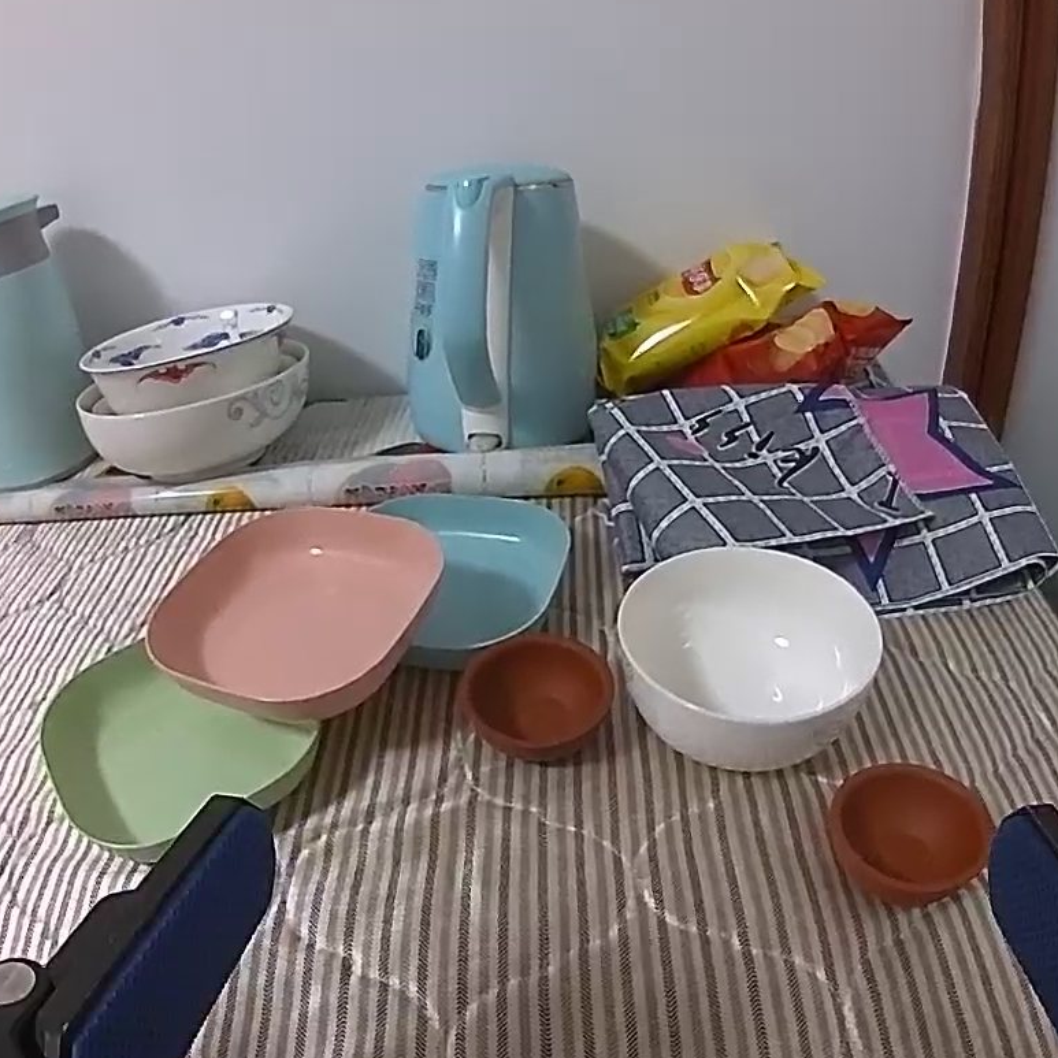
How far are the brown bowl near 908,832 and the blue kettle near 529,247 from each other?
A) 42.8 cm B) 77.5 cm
A)

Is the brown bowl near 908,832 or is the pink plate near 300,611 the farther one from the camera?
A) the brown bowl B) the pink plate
B)

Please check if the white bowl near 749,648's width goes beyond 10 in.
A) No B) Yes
A)

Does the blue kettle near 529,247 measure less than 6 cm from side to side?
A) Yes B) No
B)

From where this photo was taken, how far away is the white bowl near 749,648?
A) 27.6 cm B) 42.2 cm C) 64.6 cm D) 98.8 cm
B)

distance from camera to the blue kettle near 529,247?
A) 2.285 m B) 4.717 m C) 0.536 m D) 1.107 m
C)

